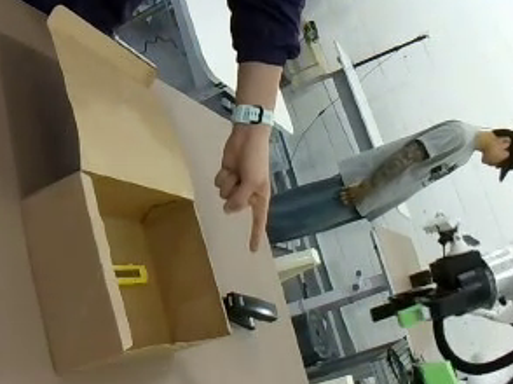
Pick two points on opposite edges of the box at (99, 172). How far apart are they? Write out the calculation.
Actual size ≈ 41.0 cm
Endpoints: (60, 9), (142, 351)
Size in pixels = √((142 - 60)² + (351 - 9)²) = 352 px
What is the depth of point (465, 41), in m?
3.97
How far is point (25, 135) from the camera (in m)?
0.68
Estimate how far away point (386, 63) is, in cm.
417.5
